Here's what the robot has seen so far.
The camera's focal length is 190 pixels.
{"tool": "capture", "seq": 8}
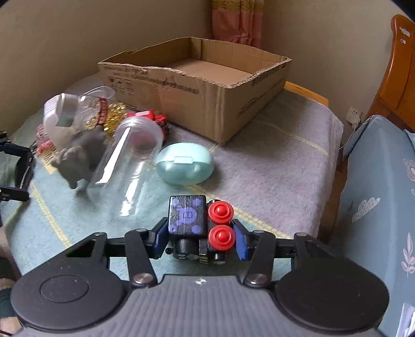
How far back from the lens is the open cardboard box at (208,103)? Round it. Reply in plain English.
The image puts the open cardboard box at (208,103) at a depth of 19 centimeters.
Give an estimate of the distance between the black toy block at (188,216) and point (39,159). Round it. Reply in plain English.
Straight-line distance, the black toy block at (188,216) to point (39,159): 26 centimeters.
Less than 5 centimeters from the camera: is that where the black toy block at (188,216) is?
no
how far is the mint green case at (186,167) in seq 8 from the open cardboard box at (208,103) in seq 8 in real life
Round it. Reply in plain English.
The straight-line distance between the open cardboard box at (208,103) in seq 8 and the mint green case at (186,167) in seq 8 is 7 centimeters.
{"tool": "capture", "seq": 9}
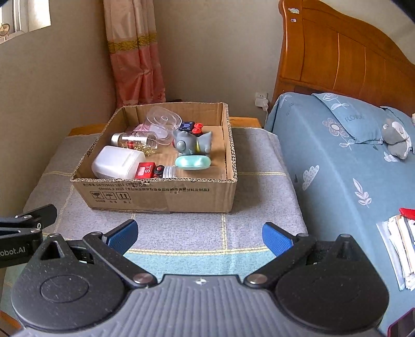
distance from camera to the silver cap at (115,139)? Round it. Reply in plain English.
From the viewpoint of this photo, the silver cap at (115,139) is 35 centimeters away.
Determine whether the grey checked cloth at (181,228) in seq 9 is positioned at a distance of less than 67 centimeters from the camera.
yes
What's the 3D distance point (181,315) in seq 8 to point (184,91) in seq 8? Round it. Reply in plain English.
The direct distance between point (181,315) in seq 8 and point (184,91) in seq 8 works out to 20 centimeters.
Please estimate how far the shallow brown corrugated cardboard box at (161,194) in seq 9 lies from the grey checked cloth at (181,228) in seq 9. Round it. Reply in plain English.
The grey checked cloth at (181,228) in seq 9 lies at a distance from the shallow brown corrugated cardboard box at (161,194) in seq 9 of about 6 centimeters.
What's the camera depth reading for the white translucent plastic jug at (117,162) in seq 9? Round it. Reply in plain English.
The white translucent plastic jug at (117,162) in seq 9 has a depth from the camera of 30 centimeters.
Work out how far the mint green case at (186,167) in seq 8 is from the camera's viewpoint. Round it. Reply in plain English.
The mint green case at (186,167) in seq 8 is at a depth of 18 centimeters.
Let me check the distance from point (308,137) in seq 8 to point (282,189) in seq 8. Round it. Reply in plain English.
The Euclidean distance from point (308,137) in seq 8 to point (282,189) in seq 8 measures 12 centimeters.
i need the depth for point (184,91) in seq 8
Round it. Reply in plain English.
Point (184,91) in seq 8 is at a depth of 20 centimeters.
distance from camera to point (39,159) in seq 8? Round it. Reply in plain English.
Point (39,159) in seq 8 lies at roughly 22 centimeters from the camera.
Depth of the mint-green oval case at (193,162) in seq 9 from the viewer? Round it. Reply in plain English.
The mint-green oval case at (193,162) in seq 9 appears at a camera distance of 30 centimeters.
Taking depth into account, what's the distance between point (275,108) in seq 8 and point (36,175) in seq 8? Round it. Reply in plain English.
In the real scene, point (275,108) in seq 8 and point (36,175) in seq 8 are separated by 38 centimeters, point to point.
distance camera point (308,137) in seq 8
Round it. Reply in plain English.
Point (308,137) in seq 8 is at a depth of 25 centimeters.
